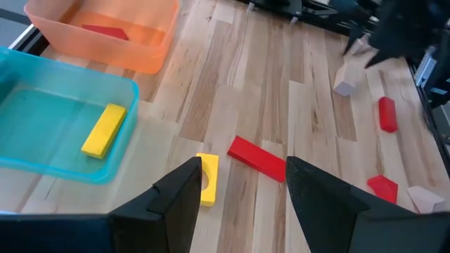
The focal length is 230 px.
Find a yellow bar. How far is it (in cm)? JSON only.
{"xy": [95, 146], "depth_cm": 28.1}
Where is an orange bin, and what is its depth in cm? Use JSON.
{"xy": [144, 17], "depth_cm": 41.8}
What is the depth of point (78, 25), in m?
0.38
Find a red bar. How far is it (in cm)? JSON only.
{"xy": [244, 151], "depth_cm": 32.8}
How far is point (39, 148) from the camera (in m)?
0.28
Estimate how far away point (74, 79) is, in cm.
29.3
